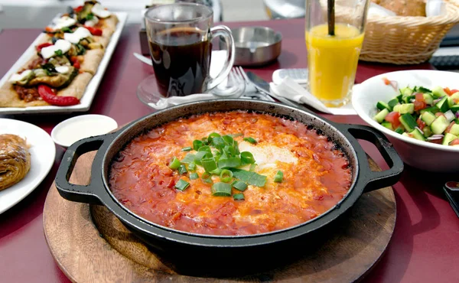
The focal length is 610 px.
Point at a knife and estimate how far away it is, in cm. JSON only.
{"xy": [266, 91], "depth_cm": 70.9}
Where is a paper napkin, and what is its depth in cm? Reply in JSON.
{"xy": [306, 97], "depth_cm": 67.3}
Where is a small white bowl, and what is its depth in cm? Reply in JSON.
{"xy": [82, 128], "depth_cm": 64.8}
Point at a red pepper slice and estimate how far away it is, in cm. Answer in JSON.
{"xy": [54, 98], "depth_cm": 67.8}
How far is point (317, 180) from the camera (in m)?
0.521
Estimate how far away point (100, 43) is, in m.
0.841
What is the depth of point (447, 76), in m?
0.631
